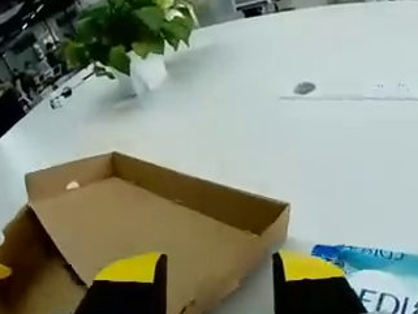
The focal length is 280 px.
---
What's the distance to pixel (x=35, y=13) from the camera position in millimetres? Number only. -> 4446
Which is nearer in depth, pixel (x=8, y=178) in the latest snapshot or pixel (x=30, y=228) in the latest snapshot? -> pixel (x=30, y=228) in the latest snapshot
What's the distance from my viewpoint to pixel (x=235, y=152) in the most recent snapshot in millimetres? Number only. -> 382
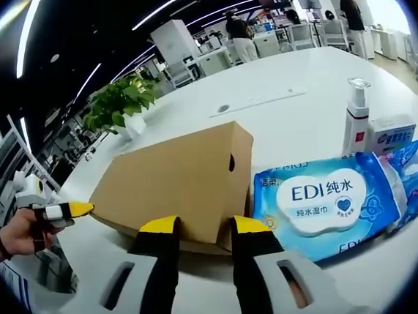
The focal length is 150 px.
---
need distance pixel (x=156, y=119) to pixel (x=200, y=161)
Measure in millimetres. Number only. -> 646
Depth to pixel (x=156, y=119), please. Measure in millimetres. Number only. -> 723
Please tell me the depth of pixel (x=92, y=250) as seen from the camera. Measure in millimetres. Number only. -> 249
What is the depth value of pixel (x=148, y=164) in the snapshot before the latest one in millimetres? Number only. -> 339
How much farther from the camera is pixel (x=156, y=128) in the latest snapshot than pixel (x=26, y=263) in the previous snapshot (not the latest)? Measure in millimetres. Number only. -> 319
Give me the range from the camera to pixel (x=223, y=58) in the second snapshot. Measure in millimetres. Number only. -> 2661
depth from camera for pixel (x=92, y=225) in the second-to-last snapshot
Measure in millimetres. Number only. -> 276
